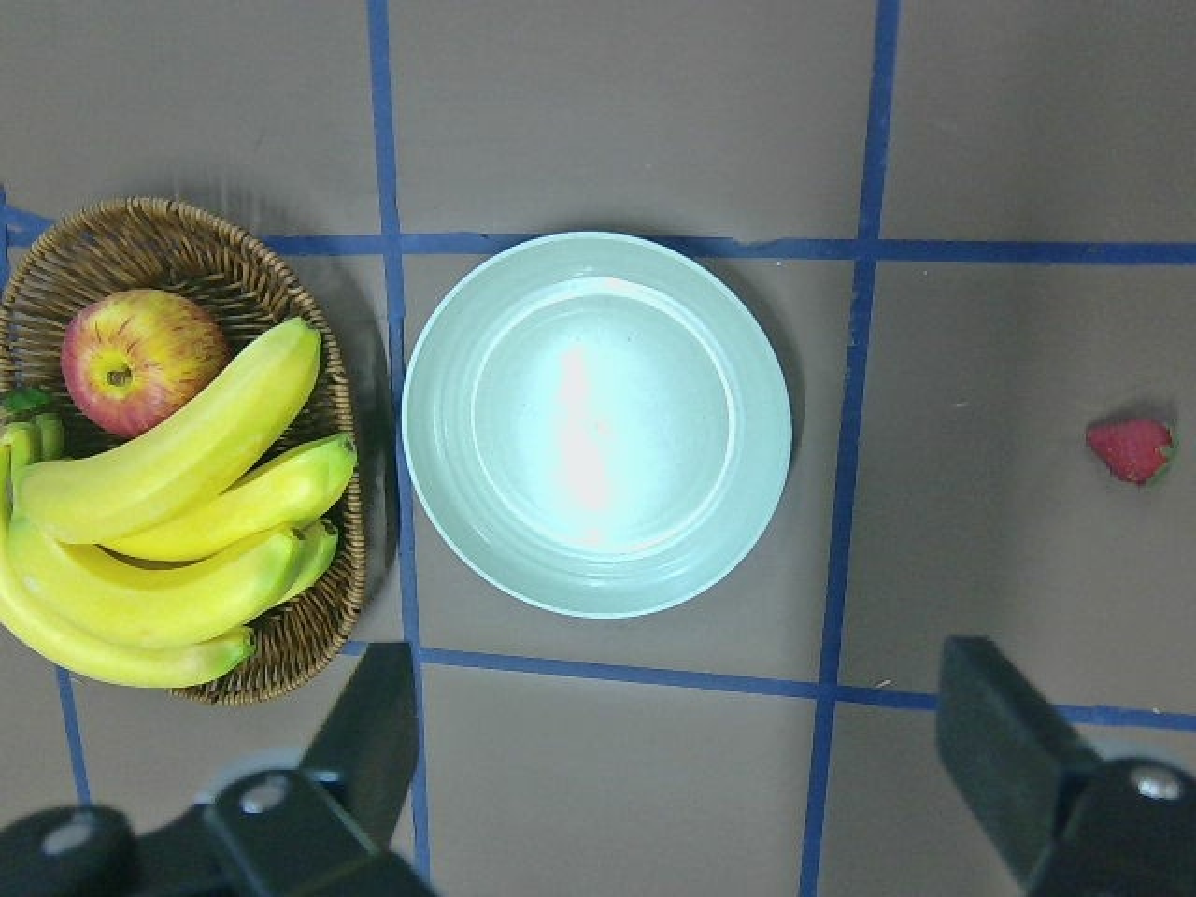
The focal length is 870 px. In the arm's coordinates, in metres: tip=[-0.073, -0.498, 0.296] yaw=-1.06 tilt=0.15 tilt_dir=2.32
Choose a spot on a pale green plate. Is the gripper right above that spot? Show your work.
Pale green plate: at (598, 425)
Where the gripper would land: (731, 387)
Error right in the picture ≈ -0.068 m
Error up in the picture ≈ -0.021 m
Picture right, in the arm's axes = (cos(yaw), sin(yaw)) = (cos(-1.06), sin(-1.06)) = (0.489, -0.872)
Picture up, in the arm's axes = (-sin(yaw), cos(yaw)) = (0.872, 0.489)
Move = error right × picture right + error up × picture up = -0.068 × (0.489, -0.872) + (-0.021) × (0.872, 0.489) = (-0.052, 0.049) m
Goal = tip + move = (-0.073, -0.498) + (-0.052, 0.049) = (-0.125, -0.449) m
Distance to move = √((-0.052)² + 0.049²) = 0.071 m
Lined up (within 0.02 m)? 0.071 ≥ 0.02, so no
